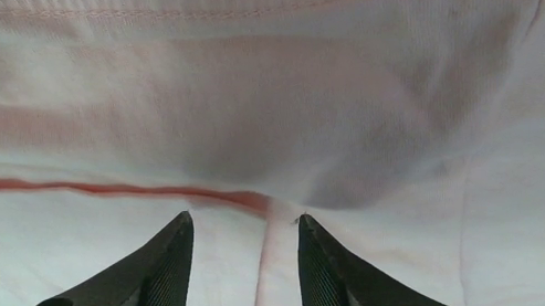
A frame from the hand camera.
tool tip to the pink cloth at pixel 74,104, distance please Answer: approx. 6.7 centimetres
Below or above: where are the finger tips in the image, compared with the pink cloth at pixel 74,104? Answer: below
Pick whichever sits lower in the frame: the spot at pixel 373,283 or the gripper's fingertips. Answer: the spot at pixel 373,283
